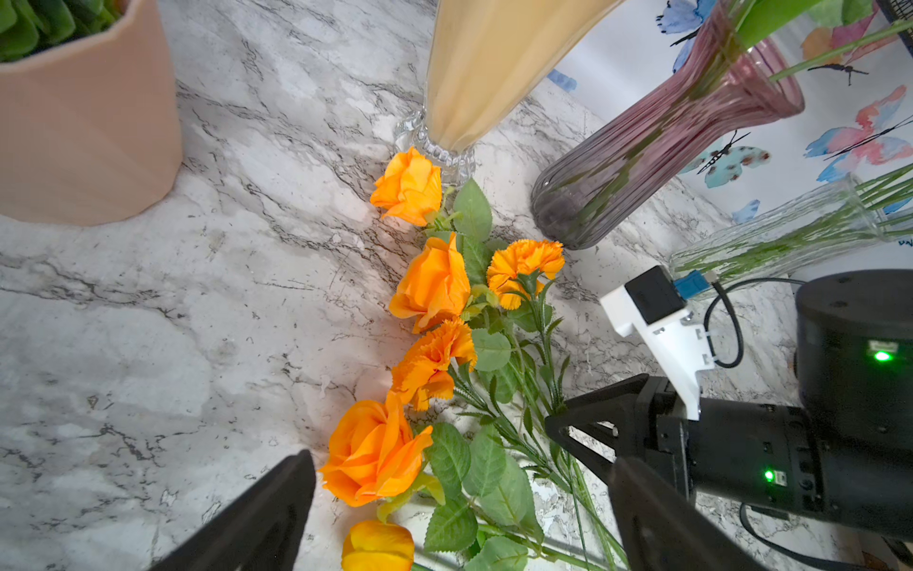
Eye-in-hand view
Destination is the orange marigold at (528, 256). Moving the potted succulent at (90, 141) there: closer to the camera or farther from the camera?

Farther

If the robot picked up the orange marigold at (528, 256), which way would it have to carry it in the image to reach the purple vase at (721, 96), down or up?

Up

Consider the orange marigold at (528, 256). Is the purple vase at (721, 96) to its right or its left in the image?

Right

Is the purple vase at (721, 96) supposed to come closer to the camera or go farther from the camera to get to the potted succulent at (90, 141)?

Closer

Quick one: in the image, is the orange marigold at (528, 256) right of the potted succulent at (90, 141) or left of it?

Right

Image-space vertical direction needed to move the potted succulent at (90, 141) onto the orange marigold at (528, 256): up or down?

Down

